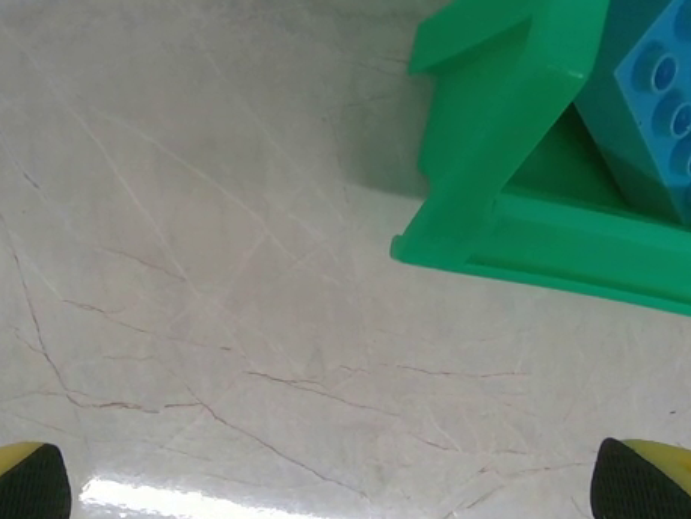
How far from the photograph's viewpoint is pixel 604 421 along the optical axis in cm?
19.9

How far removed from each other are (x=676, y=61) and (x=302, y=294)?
110 millimetres

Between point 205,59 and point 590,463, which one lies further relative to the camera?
point 590,463

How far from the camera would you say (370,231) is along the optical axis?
173 mm

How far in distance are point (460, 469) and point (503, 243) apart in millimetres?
86

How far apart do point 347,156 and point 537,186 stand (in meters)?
0.06

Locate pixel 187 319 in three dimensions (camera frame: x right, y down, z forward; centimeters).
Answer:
(-4.4, 1.7, 16.4)

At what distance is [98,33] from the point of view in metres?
0.15

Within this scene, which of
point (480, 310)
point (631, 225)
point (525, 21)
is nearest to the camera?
point (525, 21)

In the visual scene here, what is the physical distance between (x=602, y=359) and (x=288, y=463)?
0.348ft

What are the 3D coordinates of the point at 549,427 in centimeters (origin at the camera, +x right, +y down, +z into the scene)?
(6.6, 5.4, 19.5)

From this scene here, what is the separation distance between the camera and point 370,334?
17.7 cm

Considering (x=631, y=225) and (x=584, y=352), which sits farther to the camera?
(x=584, y=352)

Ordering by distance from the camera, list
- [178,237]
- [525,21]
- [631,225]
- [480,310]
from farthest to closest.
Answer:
[480,310]
[178,237]
[631,225]
[525,21]

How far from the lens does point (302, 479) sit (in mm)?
178

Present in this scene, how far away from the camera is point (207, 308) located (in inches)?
6.50

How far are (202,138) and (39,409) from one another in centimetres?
8.7

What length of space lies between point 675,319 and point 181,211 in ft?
0.53

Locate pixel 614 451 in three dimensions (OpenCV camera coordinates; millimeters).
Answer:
(40, 29, 89)

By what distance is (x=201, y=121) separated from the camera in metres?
0.16

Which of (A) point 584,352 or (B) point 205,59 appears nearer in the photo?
(B) point 205,59

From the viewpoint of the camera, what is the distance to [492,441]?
190 millimetres

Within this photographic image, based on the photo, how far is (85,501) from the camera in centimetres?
16.5
